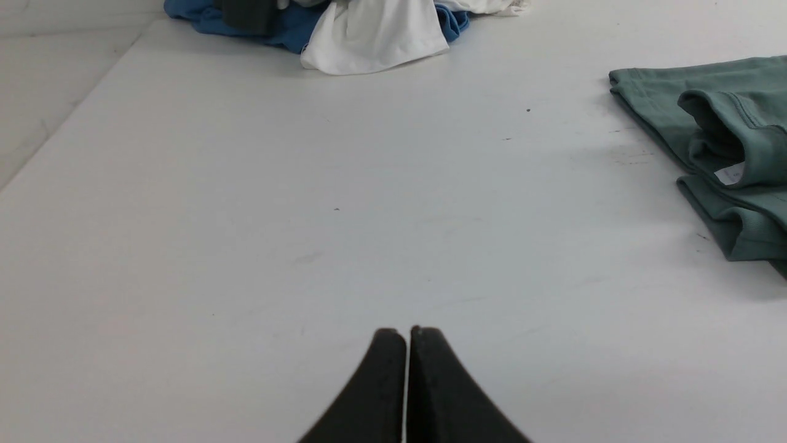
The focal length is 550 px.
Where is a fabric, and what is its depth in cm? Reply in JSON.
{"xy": [375, 34], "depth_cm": 54.6}
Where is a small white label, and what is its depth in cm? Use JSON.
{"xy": [728, 174], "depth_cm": 33.3}
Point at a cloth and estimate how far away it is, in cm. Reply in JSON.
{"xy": [709, 108], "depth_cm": 36.2}
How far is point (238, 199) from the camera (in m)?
0.398
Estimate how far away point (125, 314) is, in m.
0.321
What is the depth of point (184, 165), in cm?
44.1
